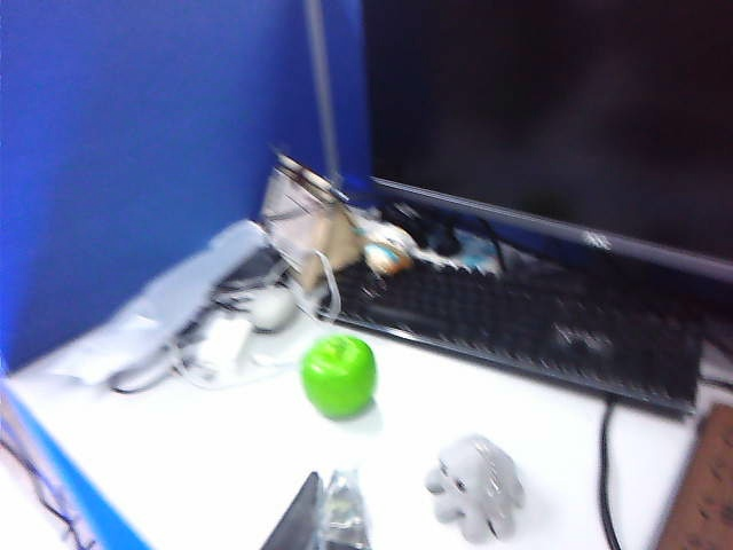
### How far into the scene is the surface at (329, 236), counting from the camera? Report lengths in mm.
709

### Looking from the camera, how much further away is the surface at (462, 423) than the surface at (528, 493)? Report lengths in mm.
71

### How far does the camera sit from the surface at (533, 329)? Report lengths in mm.
570

### which is deeper the surface at (6, 34) or the surface at (663, 499)
surface at (6, 34)

### Find the distance between the surface at (600, 131) and the camera. Report lengths in mm.
489

